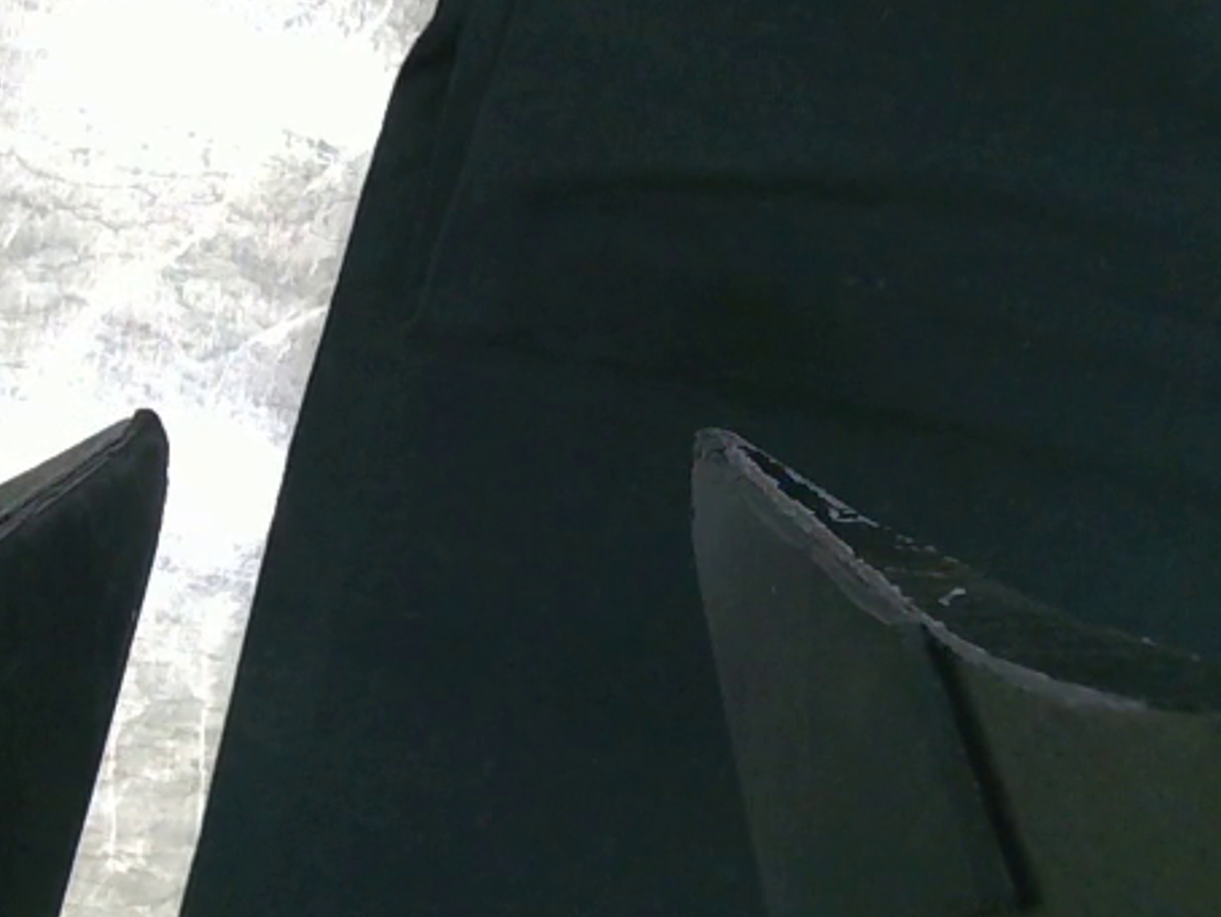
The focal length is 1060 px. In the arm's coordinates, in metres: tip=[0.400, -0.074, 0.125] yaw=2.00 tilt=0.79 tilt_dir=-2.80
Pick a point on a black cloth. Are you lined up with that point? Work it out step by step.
Black cloth: at (843, 141)
Going straight down, the gripper lands at: (408, 355)
Offset right in the picture ≈ 0.103 m
Offset up in the picture ≈ 0.052 m
Picture right, in the arm's axes = (cos(yaw), sin(yaw)) = (cos(2.00), sin(2.00)) = (-0.416, 0.909)
Picture up, in the arm's axes = (-sin(yaw), cos(yaw)) = (-0.909, -0.416)
Move = offset right · picture right + offset up · picture up = 0.103 · (-0.416, 0.909) + 0.052 · (-0.909, -0.416) = (-0.090, 0.072) m
Goal = tip + move = (0.400, -0.074) + (-0.090, 0.072) = (0.310, -0.002) m
Length of the move = √((-0.090)² + 0.072²) = 0.115 m
Lined up (within 0.02 m)? 0.115 ≥ 0.02, so no
